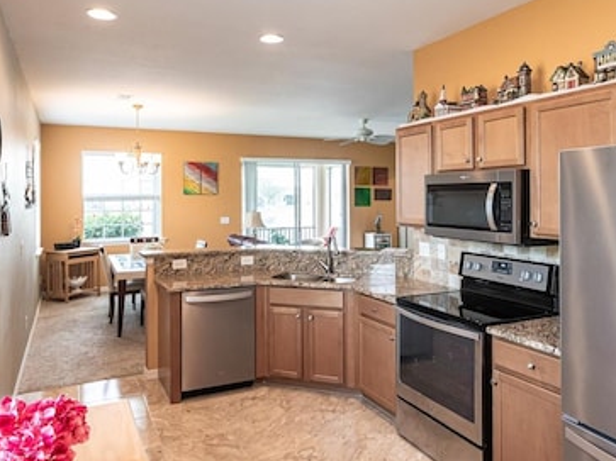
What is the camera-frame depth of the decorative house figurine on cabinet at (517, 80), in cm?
287.4
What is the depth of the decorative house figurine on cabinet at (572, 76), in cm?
252.9
